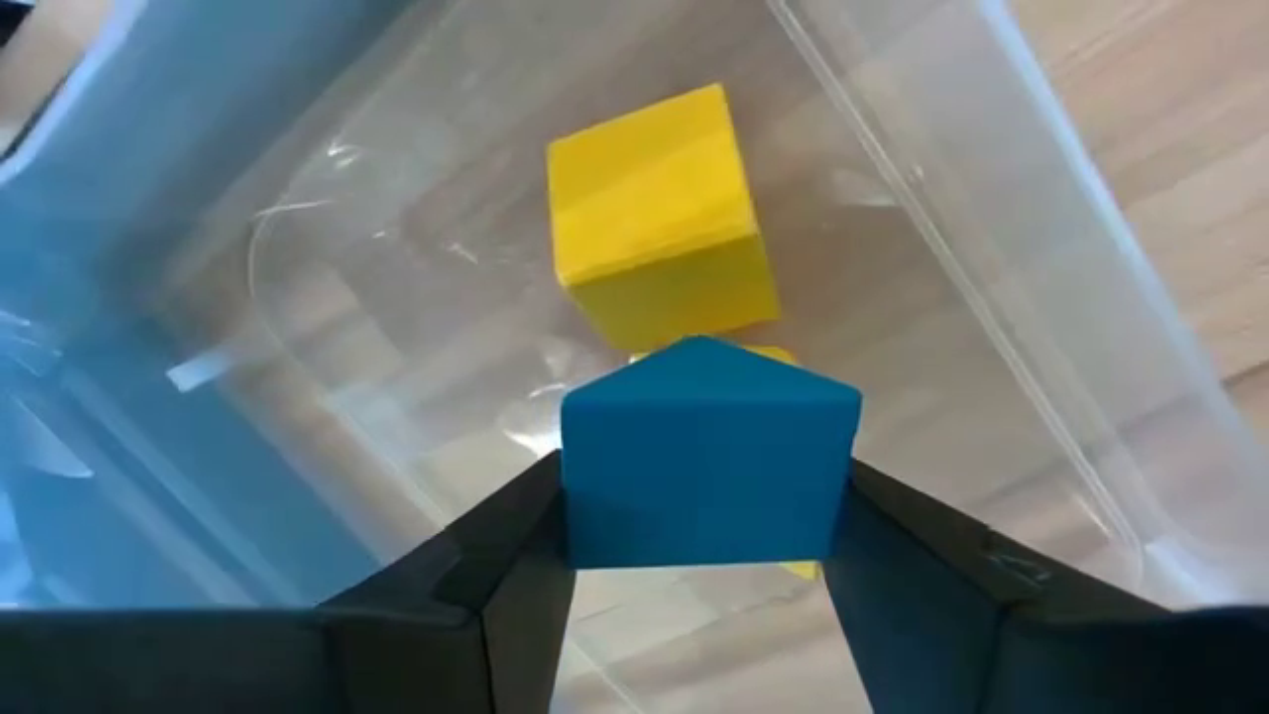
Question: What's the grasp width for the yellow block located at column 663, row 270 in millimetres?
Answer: I'd estimate 29 mm.

